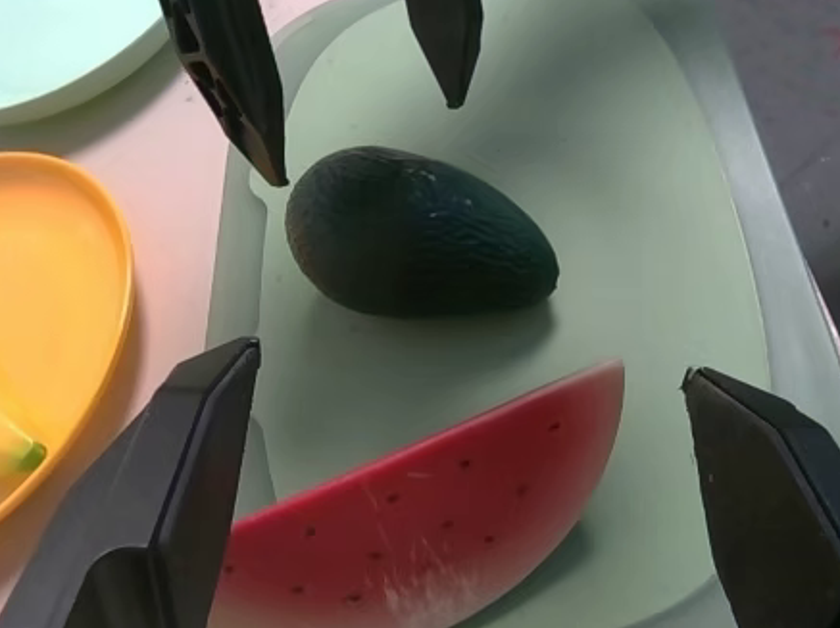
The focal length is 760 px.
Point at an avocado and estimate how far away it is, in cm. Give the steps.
Location: (420, 237)
Endpoints: (285, 212), (558, 267)
Span in the image = √((558 − 285)² + (267 − 212)²) = 278 px
Actual span ≈ 9.3 cm
Depth = focal length × actual span / span in the image = 760 × 9.3 / 278 = 25.4 cm
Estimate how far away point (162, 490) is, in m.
0.09
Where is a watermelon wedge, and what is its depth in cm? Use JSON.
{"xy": [420, 517], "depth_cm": 19.0}
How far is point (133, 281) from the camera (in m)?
0.30
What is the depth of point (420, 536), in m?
0.19
